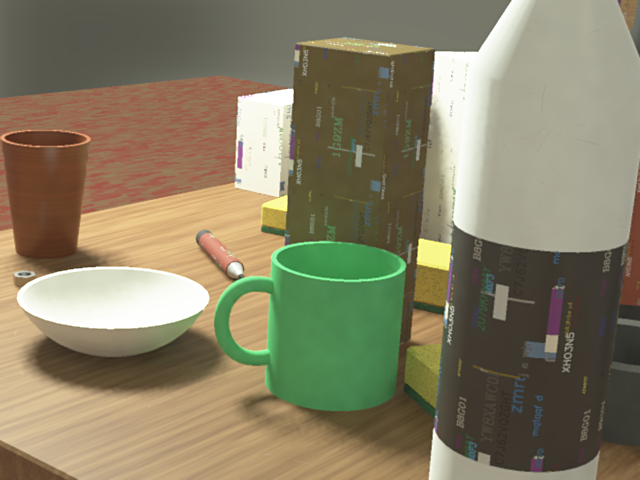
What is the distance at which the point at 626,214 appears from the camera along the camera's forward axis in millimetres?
568

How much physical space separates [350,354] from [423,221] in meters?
0.360

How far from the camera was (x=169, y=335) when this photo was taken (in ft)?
2.591

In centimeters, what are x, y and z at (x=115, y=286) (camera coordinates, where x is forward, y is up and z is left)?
(88.0, -3.5, 15.4)

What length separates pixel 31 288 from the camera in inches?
32.81

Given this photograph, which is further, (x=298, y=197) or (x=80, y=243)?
(x=80, y=243)

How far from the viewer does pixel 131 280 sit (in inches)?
34.73

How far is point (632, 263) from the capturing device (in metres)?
0.845

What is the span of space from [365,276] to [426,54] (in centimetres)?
15.8

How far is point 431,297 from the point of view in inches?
36.61

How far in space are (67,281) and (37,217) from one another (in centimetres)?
14.7

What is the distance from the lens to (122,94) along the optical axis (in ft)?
20.916

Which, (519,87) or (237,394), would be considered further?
(237,394)

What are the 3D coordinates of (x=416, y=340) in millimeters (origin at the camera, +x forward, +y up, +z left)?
(871, -75, -72)

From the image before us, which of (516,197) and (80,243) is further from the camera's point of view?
(80,243)

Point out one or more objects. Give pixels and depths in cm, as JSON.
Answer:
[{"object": "mug", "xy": [325, 324], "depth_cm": 72.4}, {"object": "marker", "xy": [220, 255], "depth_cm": 100.2}]

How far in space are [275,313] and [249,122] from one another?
0.556m

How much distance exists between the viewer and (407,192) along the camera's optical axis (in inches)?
32.24
